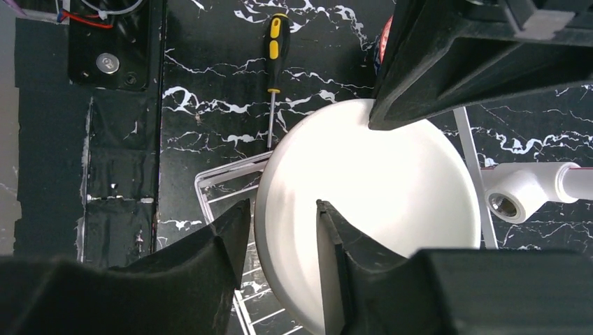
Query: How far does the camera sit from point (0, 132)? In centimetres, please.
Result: About 27.8 centimetres.
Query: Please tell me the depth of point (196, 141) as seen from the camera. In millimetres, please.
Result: About 328 millimetres.
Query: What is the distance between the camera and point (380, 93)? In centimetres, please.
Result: About 14.0 centimetres.
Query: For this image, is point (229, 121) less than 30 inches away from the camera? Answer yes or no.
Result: Yes.
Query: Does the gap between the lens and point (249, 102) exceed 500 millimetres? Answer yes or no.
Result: No.
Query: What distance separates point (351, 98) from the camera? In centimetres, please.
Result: About 38.0 centimetres.
